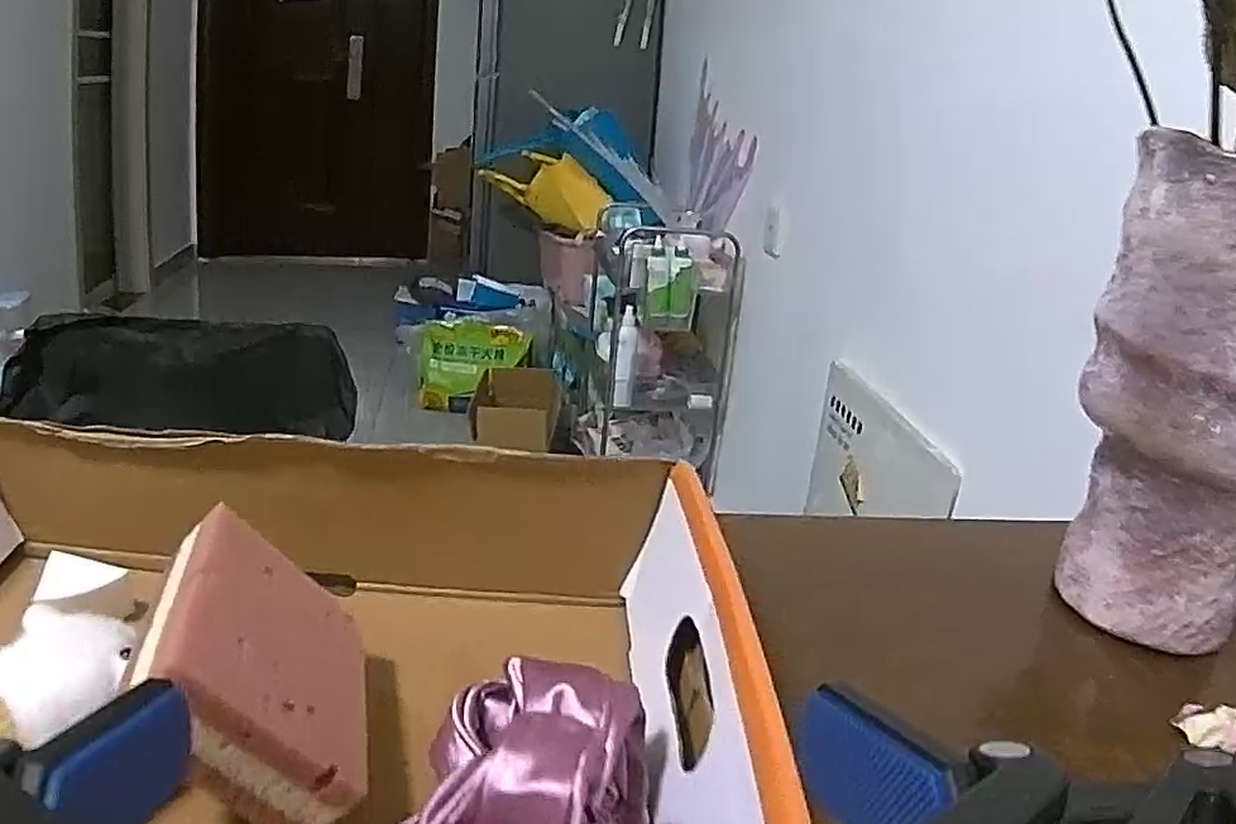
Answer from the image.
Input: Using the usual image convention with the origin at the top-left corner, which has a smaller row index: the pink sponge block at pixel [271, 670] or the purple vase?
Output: The purple vase
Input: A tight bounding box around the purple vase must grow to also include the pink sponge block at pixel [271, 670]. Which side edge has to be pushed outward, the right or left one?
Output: Left
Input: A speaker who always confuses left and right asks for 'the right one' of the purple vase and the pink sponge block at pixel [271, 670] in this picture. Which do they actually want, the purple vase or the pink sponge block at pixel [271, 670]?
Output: The pink sponge block
